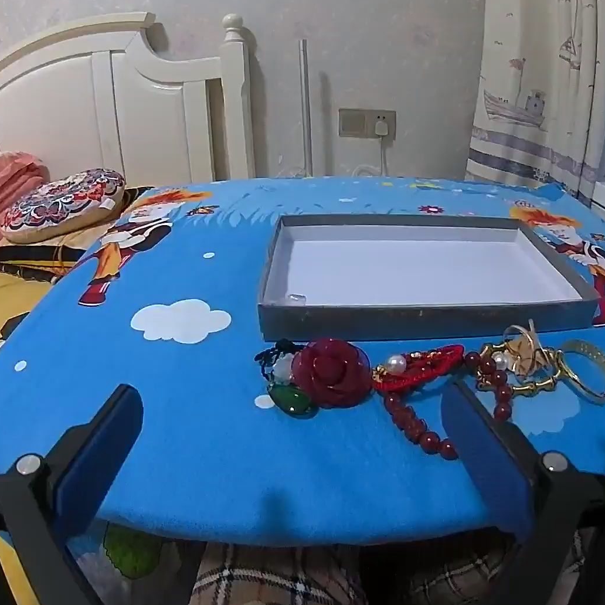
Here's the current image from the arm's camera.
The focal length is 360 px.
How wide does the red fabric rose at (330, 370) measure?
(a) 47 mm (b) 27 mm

(a)

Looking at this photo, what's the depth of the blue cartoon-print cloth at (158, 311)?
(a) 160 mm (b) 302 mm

(b)

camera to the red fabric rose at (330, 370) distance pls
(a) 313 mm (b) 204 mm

(b)

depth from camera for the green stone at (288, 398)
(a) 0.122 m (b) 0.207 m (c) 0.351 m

(b)

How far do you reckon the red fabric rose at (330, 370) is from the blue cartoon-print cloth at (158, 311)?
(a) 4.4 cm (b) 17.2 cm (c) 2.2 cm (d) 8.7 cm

(b)

